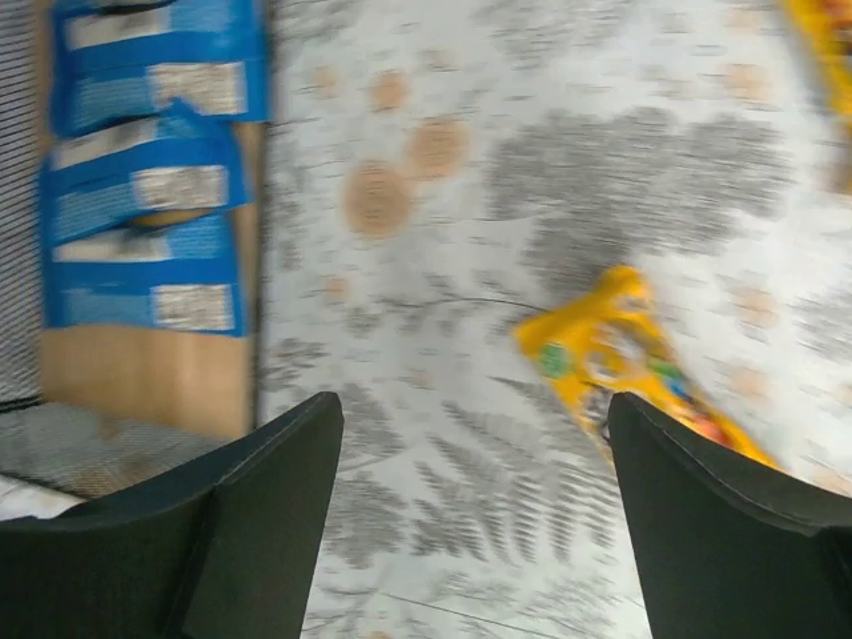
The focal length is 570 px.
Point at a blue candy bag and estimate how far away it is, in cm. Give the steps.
Location: (148, 278)
Edge pixels: (141, 228), (145, 327)
Size in the image = √((145 − 141)² + (327 − 228)²) = 99 px
Actual size ≈ 5.4 cm
Depth = focal length × actual size / size in the image = 570 × 5.4 / 99 = 31.1 cm
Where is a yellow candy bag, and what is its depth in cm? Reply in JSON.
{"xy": [594, 345], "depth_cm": 24.8}
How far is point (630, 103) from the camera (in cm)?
25.6
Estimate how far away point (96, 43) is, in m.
0.28
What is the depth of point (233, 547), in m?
0.09
